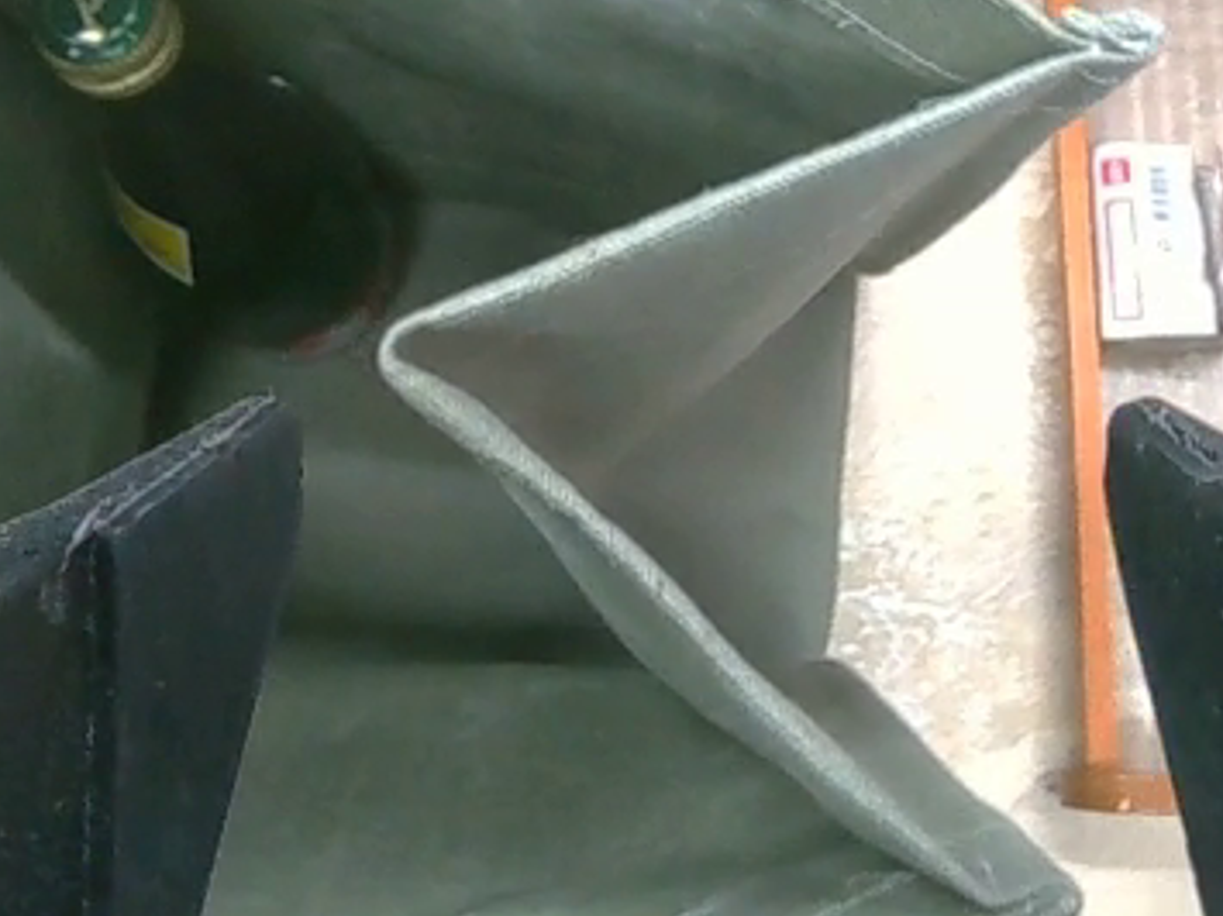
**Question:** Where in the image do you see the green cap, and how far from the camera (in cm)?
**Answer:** (105,12), 28 centimetres

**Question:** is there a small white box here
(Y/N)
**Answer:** Y

